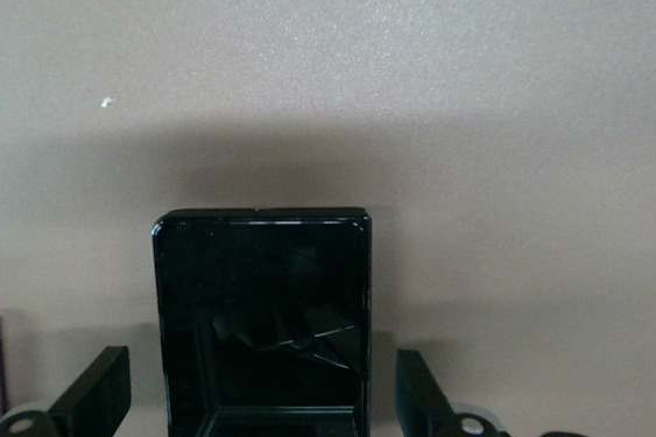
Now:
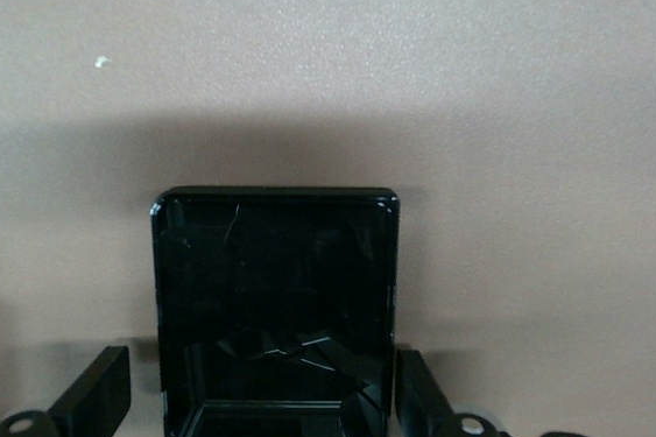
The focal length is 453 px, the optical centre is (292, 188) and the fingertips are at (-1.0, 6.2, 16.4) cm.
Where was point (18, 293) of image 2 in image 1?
[38, 305]
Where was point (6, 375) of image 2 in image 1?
[29, 378]
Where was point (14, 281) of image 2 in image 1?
[35, 294]
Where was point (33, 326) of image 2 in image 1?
[52, 334]
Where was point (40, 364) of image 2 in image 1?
[59, 367]
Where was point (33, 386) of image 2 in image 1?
[53, 387]
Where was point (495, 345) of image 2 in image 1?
[487, 337]
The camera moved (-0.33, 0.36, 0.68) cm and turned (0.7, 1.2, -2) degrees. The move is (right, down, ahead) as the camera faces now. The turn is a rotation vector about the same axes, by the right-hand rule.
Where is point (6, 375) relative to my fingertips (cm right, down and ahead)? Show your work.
Match in image 1: (29, 378)
Lens distortion: small
With the camera's turn undone = (29, 378) rotated by (-0.7, -1.2, 2) degrees = (8, 377)
Parallax in x = 8 - 6 = 2 px, too small to triangulate
Depth ≈ 15.2 cm
Right of the camera ≈ -9.7 cm
Down from the camera ≈ 6.4 cm
From the fingertips = (right, down, depth) - fingertips = (-9.7, 6.4, 15.2) - (-1.0, 6.2, 16.4) = (-8.7, 0.2, -1.2) cm
Between the fingers? no
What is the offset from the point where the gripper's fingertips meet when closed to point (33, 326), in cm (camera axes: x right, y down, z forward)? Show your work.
Match in image 1: (52, 334)
Lens distortion: small
With the camera's turn undone = (52, 334) rotated by (-0.7, -1.2, 2) degrees = (34, 333)
Parallax in y = 333 - 326 = 7 px, too small to triangulate
Depth ≈ 14.8 cm
Right of the camera ≈ -8.6 cm
Down from the camera ≈ 4.6 cm
From the fingertips = (right, down, depth) - fingertips = (-8.6, 4.6, 14.8) - (-1.0, 6.2, 16.4) = (-7.6, -1.6, -1.6) cm
Between the fingers? no
